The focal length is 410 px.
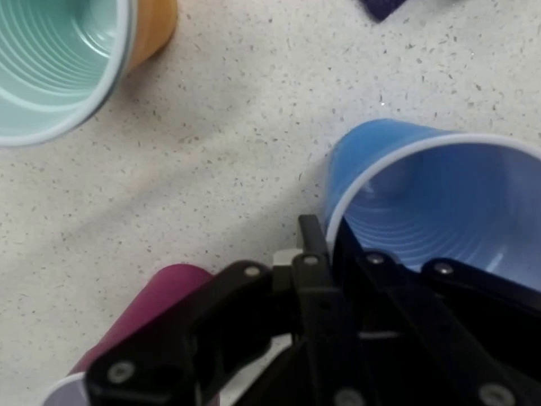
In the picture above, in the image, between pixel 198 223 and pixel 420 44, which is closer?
pixel 420 44

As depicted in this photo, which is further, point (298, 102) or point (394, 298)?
point (298, 102)

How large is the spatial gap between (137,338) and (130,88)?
0.617ft

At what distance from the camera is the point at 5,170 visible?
26.6 cm

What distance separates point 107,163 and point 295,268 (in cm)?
18.3

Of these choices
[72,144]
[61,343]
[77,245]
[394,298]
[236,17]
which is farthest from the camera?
[61,343]

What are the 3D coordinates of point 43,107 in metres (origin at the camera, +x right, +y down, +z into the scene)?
(-0.082, -0.034, 0.144)

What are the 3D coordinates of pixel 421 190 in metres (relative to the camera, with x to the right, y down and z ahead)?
(0.091, -0.007, 0.256)

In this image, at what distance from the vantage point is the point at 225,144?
255mm

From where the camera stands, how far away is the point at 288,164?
0.259m

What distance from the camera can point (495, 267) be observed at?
0.632ft

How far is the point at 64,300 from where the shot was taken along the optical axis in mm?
304

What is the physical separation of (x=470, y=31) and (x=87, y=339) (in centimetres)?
33.4

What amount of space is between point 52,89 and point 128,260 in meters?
0.158

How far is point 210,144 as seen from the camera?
255 millimetres

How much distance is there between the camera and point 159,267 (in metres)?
0.290

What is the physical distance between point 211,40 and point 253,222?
0.115 meters

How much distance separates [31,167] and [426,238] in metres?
0.250

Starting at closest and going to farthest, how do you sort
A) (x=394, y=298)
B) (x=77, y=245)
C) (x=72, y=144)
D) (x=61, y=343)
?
(x=394, y=298), (x=72, y=144), (x=77, y=245), (x=61, y=343)

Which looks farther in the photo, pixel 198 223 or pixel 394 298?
pixel 198 223

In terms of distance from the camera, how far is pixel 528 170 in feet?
0.577

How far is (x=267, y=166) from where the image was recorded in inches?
10.22

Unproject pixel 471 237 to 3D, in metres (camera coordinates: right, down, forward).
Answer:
(0.099, 0.017, 0.211)
